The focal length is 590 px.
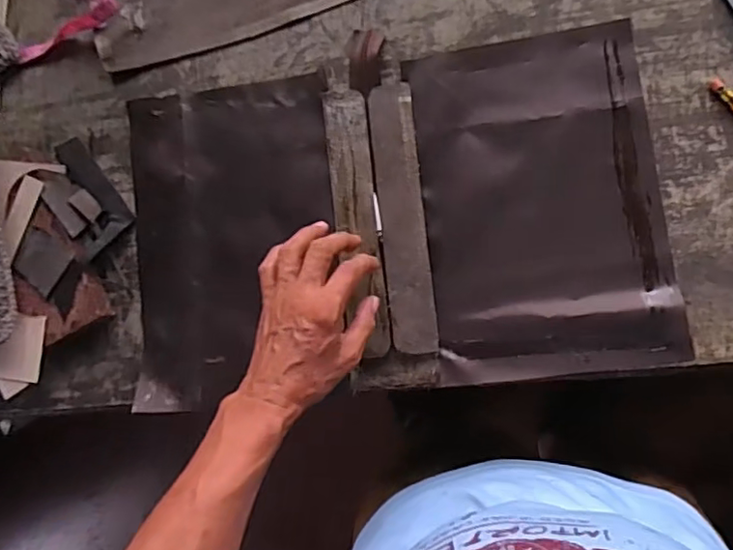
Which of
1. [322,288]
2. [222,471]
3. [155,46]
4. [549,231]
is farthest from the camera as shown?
[155,46]

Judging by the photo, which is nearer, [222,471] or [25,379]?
[222,471]

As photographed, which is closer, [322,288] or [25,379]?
[322,288]

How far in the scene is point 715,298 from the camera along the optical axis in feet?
1.504

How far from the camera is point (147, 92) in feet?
1.945

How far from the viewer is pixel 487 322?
1.654ft

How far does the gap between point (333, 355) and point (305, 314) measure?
3.8 centimetres

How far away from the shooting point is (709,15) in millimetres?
465

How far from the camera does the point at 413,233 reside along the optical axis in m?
0.520

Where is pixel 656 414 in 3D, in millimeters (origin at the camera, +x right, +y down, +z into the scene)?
(458, 218, 889)

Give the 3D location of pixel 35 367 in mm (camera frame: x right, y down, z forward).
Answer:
(-309, 86, 590)

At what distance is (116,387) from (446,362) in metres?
0.323

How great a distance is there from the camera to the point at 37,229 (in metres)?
0.591

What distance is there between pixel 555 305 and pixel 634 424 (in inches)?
20.34

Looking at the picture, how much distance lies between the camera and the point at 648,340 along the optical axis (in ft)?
1.537

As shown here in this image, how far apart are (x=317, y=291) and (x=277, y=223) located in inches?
4.88

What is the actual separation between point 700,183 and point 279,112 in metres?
0.379

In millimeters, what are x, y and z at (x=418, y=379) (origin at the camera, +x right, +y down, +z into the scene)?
(49, 92, 521)

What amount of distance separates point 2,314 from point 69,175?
0.144m

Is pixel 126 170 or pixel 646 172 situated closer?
pixel 646 172

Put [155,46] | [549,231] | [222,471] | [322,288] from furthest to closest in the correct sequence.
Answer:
[155,46], [549,231], [322,288], [222,471]

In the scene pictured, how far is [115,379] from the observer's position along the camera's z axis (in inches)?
23.43

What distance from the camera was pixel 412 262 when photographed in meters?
0.518
